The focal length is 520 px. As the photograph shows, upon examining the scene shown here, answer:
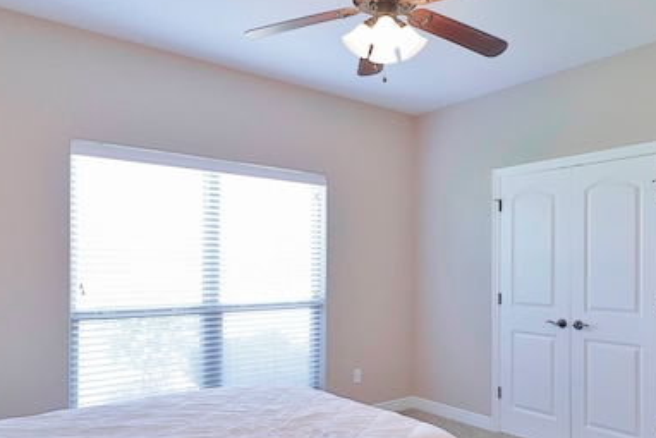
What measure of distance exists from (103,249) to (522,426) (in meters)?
3.26

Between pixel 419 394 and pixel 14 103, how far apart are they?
3797 mm

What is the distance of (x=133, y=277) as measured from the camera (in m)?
3.52

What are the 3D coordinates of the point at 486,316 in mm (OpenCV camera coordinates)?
(1340, 824, 4189)

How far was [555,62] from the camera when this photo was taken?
11.8ft

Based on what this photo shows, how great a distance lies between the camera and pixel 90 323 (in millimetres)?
3384

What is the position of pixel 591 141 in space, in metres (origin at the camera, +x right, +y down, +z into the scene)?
(1.87, -0.55, 3.53)

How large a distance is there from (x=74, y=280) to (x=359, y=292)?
2172 millimetres

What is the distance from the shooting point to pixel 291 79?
420 cm

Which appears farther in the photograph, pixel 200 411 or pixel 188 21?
pixel 188 21

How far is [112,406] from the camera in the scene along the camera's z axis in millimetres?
2630

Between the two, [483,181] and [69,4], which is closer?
[69,4]

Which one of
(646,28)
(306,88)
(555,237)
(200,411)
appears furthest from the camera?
(306,88)

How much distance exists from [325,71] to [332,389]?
2.53 m

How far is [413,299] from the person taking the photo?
487cm

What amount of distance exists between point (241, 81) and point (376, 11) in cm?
202

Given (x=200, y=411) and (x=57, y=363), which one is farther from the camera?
(x=57, y=363)

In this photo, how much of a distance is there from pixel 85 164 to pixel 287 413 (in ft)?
6.74

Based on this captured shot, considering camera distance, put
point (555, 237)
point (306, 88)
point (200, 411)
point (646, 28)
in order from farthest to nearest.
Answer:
point (306, 88) > point (555, 237) > point (646, 28) > point (200, 411)

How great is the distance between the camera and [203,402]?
2653mm

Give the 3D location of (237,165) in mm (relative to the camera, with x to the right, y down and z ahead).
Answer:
(-640, -379, 3975)

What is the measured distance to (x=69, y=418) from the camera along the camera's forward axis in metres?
2.43

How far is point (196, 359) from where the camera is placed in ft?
12.1
